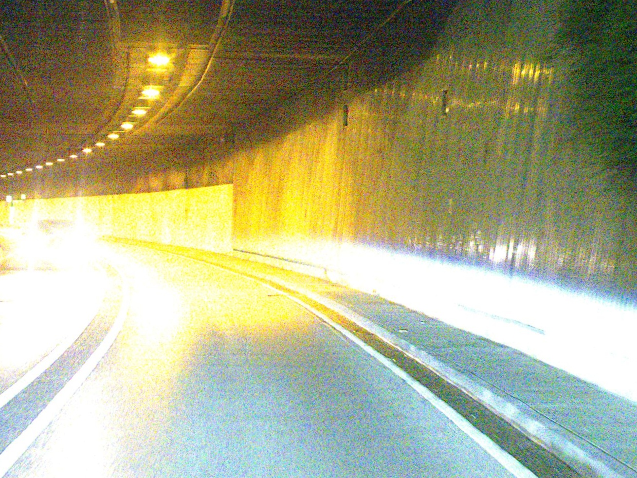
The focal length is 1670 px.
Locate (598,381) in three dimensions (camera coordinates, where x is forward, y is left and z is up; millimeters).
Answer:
(14528, -2435, -1231)

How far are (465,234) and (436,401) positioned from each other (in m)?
7.63

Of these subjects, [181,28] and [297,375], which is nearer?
[297,375]

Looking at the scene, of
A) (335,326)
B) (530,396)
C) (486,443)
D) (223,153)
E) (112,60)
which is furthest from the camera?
(223,153)

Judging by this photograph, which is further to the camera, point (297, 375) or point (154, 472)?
point (297, 375)

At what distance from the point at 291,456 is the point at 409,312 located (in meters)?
15.0

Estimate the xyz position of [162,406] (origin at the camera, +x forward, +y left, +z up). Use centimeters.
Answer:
(1392, 130, -139)

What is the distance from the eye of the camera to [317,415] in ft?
44.0

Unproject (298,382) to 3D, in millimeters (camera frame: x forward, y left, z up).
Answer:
(16085, 197, -1378)

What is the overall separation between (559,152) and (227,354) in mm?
4982

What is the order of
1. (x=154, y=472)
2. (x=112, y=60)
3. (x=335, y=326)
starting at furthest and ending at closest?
(x=112, y=60) > (x=335, y=326) > (x=154, y=472)

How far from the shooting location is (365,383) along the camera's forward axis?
637 inches

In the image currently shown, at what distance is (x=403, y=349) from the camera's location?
2037cm

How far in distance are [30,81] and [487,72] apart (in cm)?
2169

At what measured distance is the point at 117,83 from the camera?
4050 centimetres

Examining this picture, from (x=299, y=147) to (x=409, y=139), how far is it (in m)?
18.7

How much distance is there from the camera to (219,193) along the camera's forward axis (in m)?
70.0

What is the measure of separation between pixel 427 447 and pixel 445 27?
13.8m

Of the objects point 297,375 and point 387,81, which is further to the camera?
point 387,81

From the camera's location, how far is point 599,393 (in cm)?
1433

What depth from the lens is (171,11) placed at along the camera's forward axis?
1095 inches

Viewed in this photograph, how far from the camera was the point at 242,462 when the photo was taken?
1069 centimetres

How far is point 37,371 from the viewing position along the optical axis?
16.8 meters
